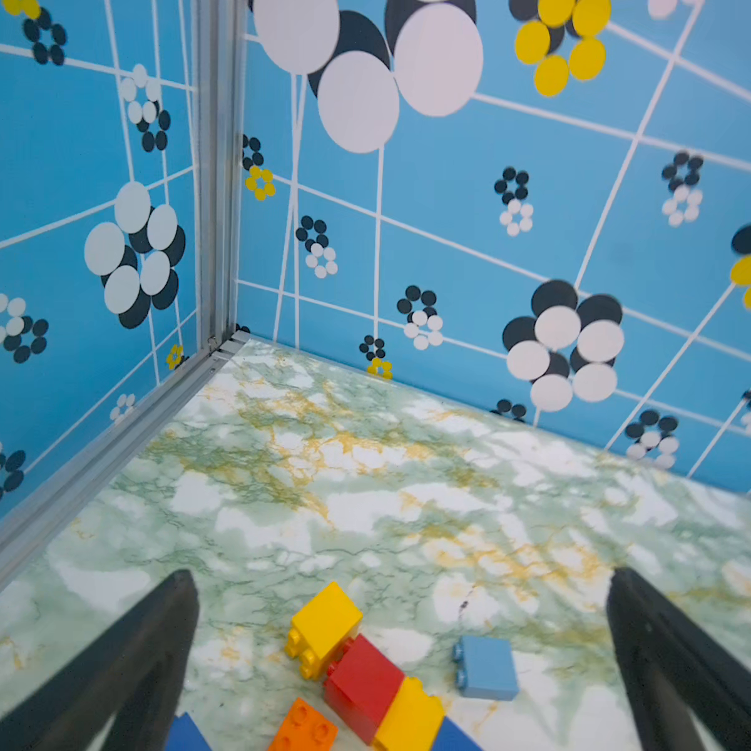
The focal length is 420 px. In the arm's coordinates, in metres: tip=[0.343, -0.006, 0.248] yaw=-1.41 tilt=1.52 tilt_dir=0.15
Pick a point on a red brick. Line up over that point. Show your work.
Red brick: pixel (364, 675)
Spot straight below the gripper: below the image
Error right in the image: about 0.028 m
Error up in the image: about 0.079 m
Image right, in the arm's axes = (cos(yaw), sin(yaw)) = (cos(-1.41), sin(-1.41)) = (0.160, -0.987)
Image up, in the arm's axes = (-sin(yaw), cos(yaw)) = (0.987, 0.160)
Move = error right * image right + error up * image up = 0.028 * (0.160, -0.987) + 0.079 * (0.987, 0.160) = (0.082, -0.015) m
New position = tip + move = (0.343, -0.006) + (0.082, -0.015) = (0.425, -0.021) m
Distance to move = sqrt(0.082^2 + (-0.015)^2) = 0.083 m
Already lined up (within 0.02 m)? 0.083 >= 0.02, so no
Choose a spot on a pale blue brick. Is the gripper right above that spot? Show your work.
Pale blue brick: pixel (486, 666)
Spot straight below the gripper: below the image
Error right in the image: about 0.118 m
Error up in the image: about 0.099 m
Image right, in the arm's axes = (cos(yaw), sin(yaw)) = (cos(-1.41), sin(-1.41)) = (0.160, -0.987)
Image up, in the arm's axes = (-sin(yaw), cos(yaw)) = (0.987, 0.160)
Move = error right * image right + error up * image up = 0.118 * (0.160, -0.987) + 0.099 * (0.987, 0.160) = (0.117, -0.101) m
New position = tip + move = (0.343, -0.006) + (0.117, -0.101) = (0.460, -0.107) m
Distance to move = sqrt(0.117^2 + (-0.101)^2) = 0.155 m
Lined up (within 0.02 m)? 0.155 >= 0.02, so no
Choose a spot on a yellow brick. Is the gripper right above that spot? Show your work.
Yellow brick: pixel (326, 624)
Spot straight below the gripper: below the image
Error right in the image: about 0.001 m
Error up in the image: about 0.104 m
Image right, in the arm's axes = (cos(yaw), sin(yaw)) = (cos(-1.41), sin(-1.41)) = (0.160, -0.987)
Image up, in the arm's axes = (-sin(yaw), cos(yaw)) = (0.987, 0.160)
Move = error right * image right + error up * image up = 0.001 * (0.160, -0.987) + 0.104 * (0.987, 0.160) = (0.103, 0.016) m
New position = tip + move = (0.343, -0.006) + (0.103, 0.016) = (0.446, 0.010) m
Distance to move = sqrt(0.103^2 + 0.016^2) = 0.104 m
Lined up (within 0.02 m)? 0.104 >= 0.02, so no
